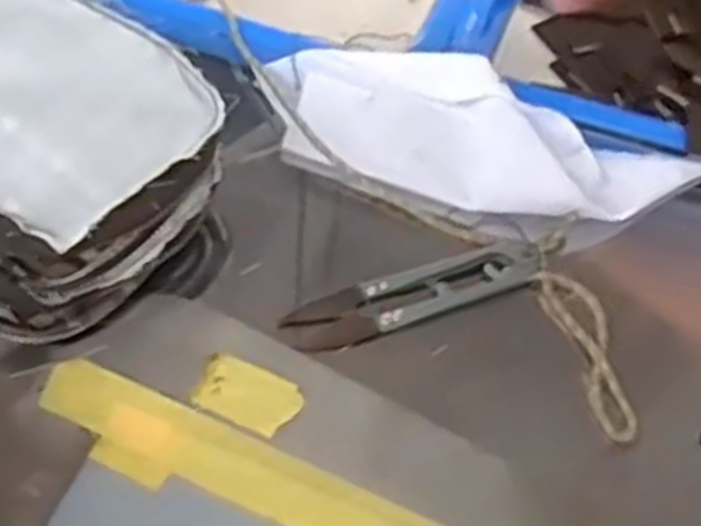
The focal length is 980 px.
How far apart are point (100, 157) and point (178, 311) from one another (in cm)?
6.9

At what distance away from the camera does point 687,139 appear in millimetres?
444

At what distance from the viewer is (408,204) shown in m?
0.427

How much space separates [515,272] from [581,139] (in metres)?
0.070

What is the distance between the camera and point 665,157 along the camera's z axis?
440 mm

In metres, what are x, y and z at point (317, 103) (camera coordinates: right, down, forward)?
(-0.016, -0.071, 0.439)

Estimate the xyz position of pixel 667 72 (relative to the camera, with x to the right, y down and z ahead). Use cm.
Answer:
(13.8, -8.5, 47.0)

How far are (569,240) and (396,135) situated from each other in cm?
8.5

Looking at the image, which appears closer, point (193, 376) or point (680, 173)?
point (193, 376)

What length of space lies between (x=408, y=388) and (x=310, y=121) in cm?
13.0

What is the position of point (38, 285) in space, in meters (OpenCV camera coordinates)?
(-0.117, 0.008, 0.353)

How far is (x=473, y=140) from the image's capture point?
0.430 meters

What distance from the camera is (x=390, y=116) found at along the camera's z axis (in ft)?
1.434

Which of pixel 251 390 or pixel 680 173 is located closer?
pixel 251 390

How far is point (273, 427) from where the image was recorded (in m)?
0.368

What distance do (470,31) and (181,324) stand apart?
198mm

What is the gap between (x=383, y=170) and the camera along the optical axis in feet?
1.409

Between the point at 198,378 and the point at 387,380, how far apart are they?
0.073 meters

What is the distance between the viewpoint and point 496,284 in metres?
0.408

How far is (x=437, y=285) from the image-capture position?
0.405 metres
